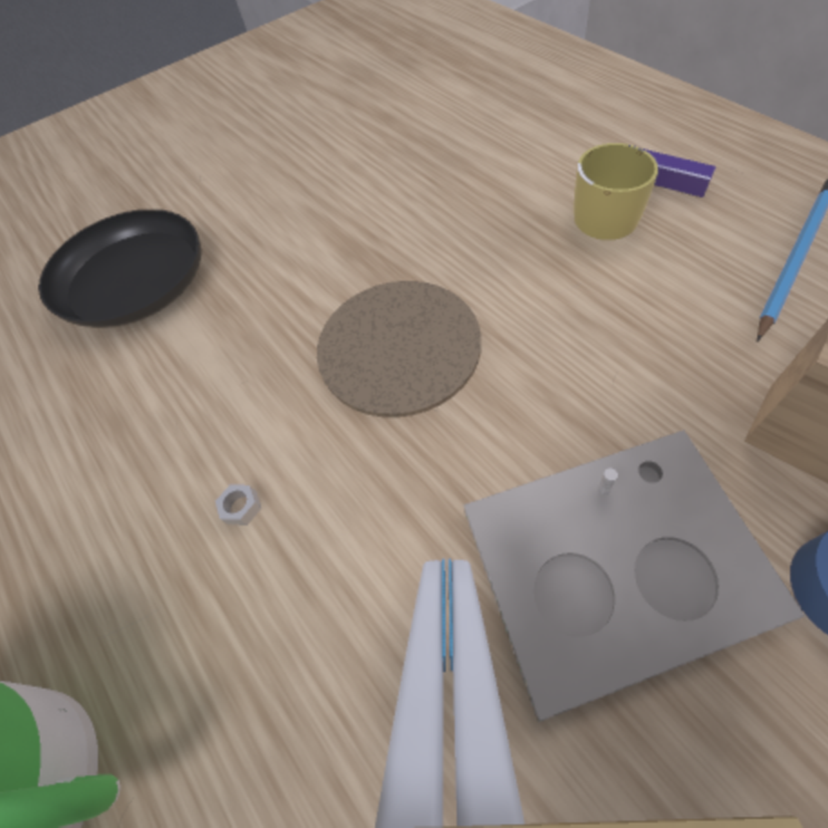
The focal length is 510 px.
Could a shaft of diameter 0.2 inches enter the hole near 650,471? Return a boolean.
true
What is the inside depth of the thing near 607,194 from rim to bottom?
1.3 inches
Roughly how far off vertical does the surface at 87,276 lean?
89 degrees
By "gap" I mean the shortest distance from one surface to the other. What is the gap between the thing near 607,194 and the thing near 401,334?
3.6 inches
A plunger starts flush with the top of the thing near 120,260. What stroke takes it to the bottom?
0.5 inches
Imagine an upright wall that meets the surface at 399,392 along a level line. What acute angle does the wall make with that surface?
90 degrees
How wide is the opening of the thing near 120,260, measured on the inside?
3.6 inches
